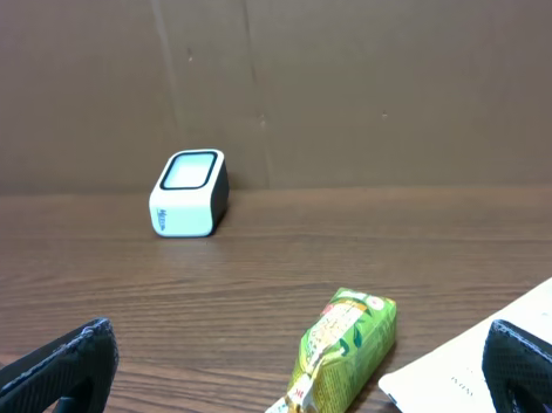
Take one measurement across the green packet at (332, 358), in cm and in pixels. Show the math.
Real size ≈ 5.7 cm
Edges: (302, 337), (366, 381)
Size in the image = sqrt((366 - 302)^2 + (381 - 337)^2) = 78 px
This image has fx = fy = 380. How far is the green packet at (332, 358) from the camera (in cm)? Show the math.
Distance from the camera = focal length * real size / size in the image = 380 * 5.7 / 78 = 27.8 cm
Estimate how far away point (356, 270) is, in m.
0.424
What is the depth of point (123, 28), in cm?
58.0
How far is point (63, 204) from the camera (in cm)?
69.1
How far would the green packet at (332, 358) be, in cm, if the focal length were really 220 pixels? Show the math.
Distance from the camera = focal length * real size / size in the image = 220 * 5.7 / 78 = 16.1 cm
